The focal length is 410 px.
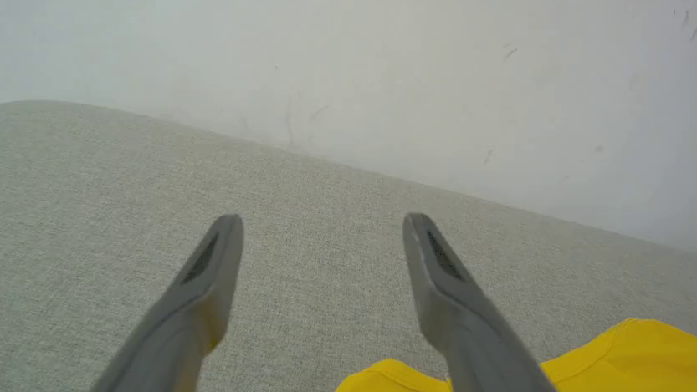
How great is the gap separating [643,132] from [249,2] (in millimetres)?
499

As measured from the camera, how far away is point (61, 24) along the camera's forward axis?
491mm

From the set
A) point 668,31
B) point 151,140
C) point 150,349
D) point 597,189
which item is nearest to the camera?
point 150,349

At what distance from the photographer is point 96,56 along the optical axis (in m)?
0.512

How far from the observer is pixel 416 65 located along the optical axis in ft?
1.586

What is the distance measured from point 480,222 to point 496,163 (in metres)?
0.205

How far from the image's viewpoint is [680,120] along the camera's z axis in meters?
0.489

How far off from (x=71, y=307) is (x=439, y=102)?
0.428 m

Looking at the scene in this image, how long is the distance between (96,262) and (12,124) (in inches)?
8.49

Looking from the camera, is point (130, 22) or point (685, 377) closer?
point (685, 377)

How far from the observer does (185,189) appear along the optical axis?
30.6cm

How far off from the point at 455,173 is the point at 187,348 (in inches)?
20.36

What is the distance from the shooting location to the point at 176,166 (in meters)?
0.332

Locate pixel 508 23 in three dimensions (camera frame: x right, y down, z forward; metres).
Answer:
(0.176, -0.191, 0.448)

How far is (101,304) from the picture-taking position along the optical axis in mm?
206

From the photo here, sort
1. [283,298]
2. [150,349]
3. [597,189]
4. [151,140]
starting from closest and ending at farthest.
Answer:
1. [150,349]
2. [283,298]
3. [151,140]
4. [597,189]

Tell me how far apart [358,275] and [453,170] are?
33.2cm

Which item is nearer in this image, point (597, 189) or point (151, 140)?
point (151, 140)

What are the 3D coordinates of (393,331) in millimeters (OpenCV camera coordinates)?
(24, 74, 232)

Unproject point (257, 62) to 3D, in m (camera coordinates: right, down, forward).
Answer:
(-0.114, -0.165, 0.499)

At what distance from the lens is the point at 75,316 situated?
19.8 centimetres

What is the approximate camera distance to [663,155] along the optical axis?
0.517 metres

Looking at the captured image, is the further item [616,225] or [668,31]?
[616,225]
